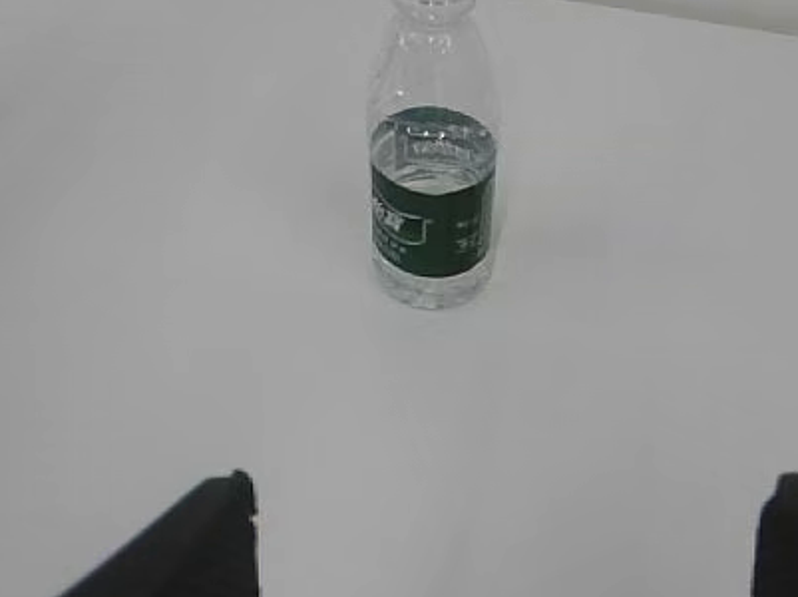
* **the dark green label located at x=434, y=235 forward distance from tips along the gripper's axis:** 31.4cm.
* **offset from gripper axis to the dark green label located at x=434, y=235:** 2.5cm left, 8.0cm down.
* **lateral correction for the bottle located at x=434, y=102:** Left.
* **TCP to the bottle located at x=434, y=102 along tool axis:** 30.6cm.
